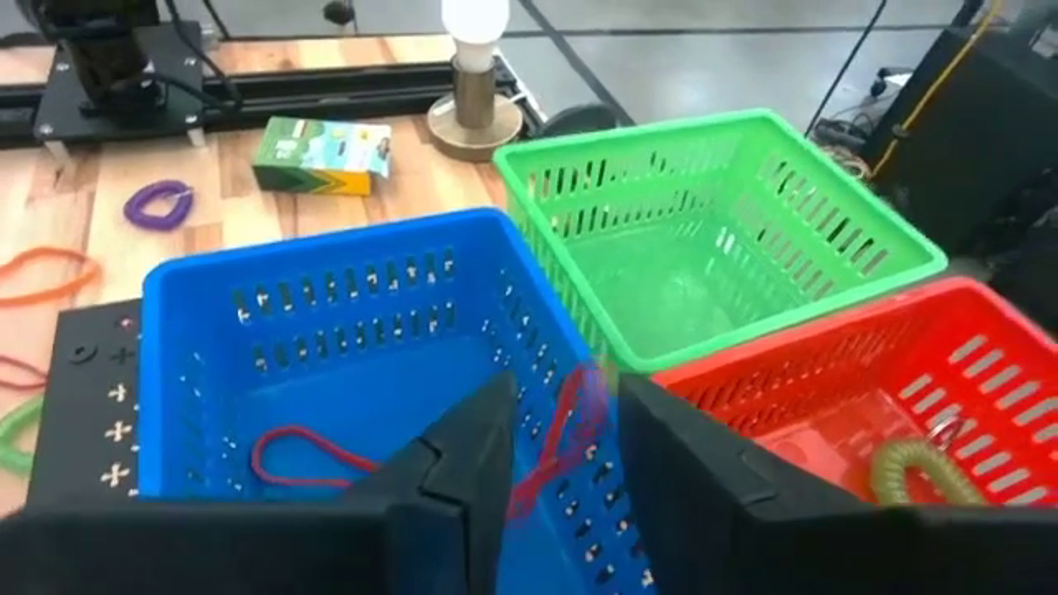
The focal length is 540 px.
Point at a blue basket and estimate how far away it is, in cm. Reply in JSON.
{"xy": [333, 333], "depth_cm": 19.3}
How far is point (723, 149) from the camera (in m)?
0.267
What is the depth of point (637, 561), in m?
0.142
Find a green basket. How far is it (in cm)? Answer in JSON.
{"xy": [706, 237], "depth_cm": 28.6}
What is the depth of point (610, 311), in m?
0.242
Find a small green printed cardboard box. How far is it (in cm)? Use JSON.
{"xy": [321, 157], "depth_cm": 46.2}
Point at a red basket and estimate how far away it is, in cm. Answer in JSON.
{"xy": [931, 357], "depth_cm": 21.2}
